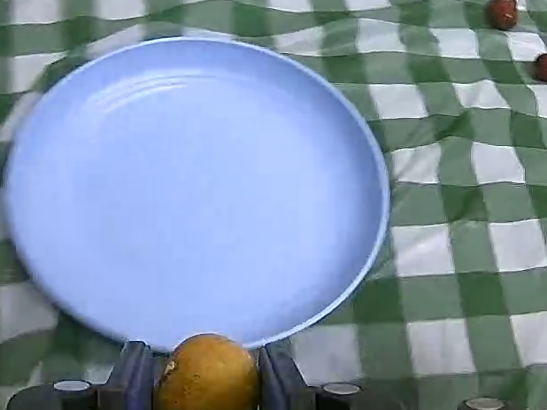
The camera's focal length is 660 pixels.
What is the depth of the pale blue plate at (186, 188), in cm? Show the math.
Real span ≈ 20.2 cm
Edge pixels: (3, 201), (387, 185)
Span in pixels = √((387 - 3)² + (201 - 185)²) = 384 px
Depth = focal length × real span / span in pixels = 660 × 20.2 / 384 = 34.7 cm
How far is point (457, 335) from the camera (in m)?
0.325
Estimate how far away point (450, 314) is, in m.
0.332
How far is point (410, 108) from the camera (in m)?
0.409
